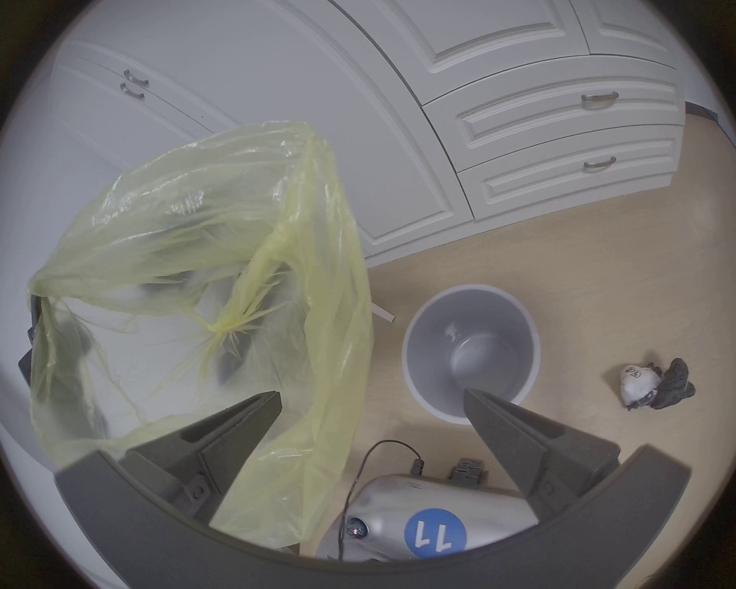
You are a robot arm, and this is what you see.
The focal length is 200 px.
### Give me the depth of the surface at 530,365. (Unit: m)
0.231

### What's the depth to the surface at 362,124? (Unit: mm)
339

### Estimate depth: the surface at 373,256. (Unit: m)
0.791

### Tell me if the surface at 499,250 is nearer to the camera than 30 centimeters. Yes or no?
no

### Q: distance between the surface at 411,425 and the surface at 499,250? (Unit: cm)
58.6

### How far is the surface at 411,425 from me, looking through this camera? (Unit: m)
0.501

